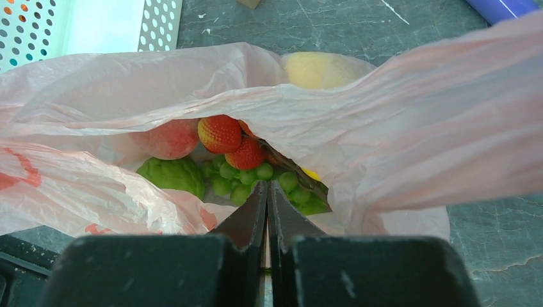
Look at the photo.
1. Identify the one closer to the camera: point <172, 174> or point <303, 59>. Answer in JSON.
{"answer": "point <303, 59>"}
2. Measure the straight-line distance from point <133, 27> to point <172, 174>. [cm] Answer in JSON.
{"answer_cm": 24.1}
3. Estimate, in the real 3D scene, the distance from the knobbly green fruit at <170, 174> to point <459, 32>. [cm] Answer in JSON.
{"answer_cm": 33.8}
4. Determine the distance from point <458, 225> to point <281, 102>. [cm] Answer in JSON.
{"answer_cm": 23.5}
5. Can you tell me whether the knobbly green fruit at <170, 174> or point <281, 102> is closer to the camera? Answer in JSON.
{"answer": "point <281, 102>"}
